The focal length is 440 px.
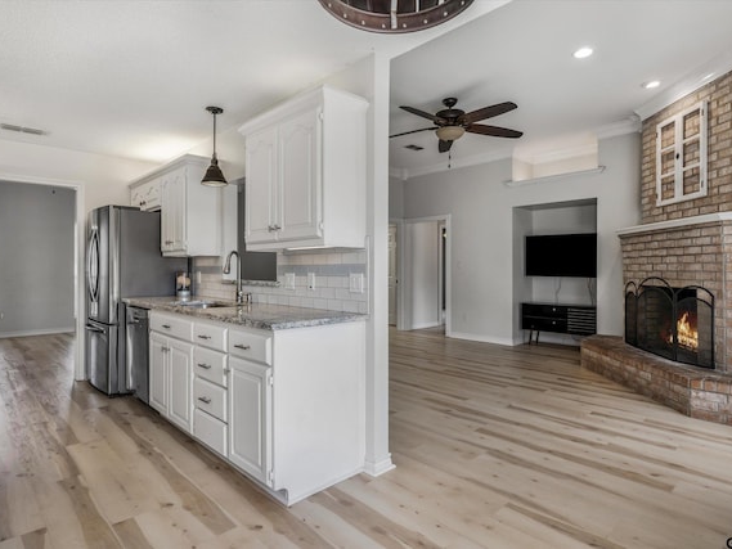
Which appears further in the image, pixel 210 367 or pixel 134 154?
pixel 134 154

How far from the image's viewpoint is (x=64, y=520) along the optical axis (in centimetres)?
210

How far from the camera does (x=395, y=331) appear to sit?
7.79 m

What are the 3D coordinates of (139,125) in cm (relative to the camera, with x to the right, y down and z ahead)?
(-209, -138, 407)

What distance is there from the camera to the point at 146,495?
2294mm

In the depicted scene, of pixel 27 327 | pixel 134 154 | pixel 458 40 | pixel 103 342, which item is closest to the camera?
pixel 458 40

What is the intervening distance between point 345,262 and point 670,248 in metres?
3.37

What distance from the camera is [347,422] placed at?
2478 mm

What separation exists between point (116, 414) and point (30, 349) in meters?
4.10

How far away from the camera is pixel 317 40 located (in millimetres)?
2542

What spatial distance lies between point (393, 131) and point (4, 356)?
5924 millimetres

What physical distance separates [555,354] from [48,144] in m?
6.40

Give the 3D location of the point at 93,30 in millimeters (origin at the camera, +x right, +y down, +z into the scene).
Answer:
(-1529, -1372, 2479)

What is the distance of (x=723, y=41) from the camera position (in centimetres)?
328

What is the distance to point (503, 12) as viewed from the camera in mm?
2746

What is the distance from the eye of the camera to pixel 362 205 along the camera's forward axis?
8.56 feet

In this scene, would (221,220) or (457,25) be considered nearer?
(457,25)

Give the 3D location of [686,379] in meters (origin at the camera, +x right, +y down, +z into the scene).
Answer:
(2.53, 0.83, 3.38)

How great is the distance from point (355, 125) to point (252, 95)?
129cm

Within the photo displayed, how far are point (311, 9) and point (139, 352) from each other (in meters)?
3.00

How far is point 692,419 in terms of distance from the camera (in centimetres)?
328

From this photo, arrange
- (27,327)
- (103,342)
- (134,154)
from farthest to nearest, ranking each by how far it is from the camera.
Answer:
(27,327) > (134,154) > (103,342)

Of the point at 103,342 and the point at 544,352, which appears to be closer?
the point at 103,342
